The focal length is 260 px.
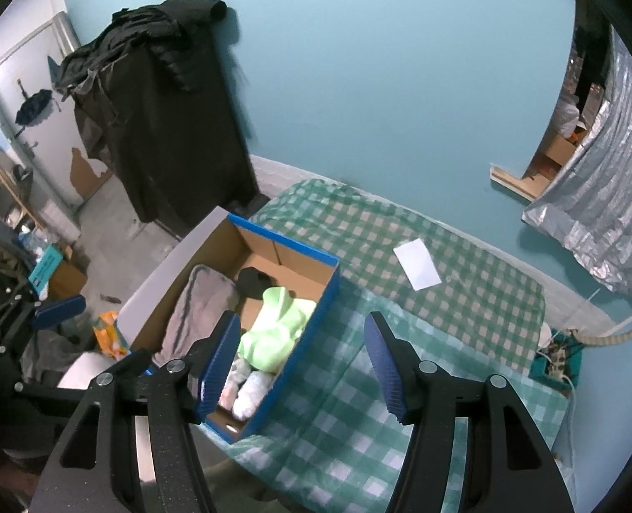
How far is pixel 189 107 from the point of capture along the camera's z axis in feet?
2.405

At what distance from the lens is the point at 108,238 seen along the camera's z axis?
151.9 cm

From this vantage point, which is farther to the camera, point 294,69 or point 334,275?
point 294,69

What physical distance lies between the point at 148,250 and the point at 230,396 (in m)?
1.469

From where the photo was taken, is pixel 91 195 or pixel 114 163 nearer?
pixel 114 163

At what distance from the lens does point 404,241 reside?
907mm

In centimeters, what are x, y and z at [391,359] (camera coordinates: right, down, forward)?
(2.8, 3.8, 8.6)

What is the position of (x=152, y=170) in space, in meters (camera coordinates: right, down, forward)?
(-0.579, -0.307, 0.740)

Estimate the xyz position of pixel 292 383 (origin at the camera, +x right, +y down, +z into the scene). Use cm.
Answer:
(-3.7, 20.9, 38.5)

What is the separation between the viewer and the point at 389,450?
0.313 m

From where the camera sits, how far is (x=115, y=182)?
1924 millimetres

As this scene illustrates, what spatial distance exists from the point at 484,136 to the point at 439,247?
43.9 cm

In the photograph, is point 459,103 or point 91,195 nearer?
point 459,103

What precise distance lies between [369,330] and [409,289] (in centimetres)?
74.8

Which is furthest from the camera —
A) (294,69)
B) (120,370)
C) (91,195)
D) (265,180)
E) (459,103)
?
(91,195)

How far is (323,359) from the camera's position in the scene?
405 mm

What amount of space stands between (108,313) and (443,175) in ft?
5.392

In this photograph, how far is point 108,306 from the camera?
1.208 metres

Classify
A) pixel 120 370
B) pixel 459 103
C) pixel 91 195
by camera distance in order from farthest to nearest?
pixel 91 195
pixel 459 103
pixel 120 370

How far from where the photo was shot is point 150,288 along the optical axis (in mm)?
484

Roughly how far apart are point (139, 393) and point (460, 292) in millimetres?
931

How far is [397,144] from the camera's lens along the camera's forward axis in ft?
2.408

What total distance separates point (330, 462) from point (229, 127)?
1.171 metres
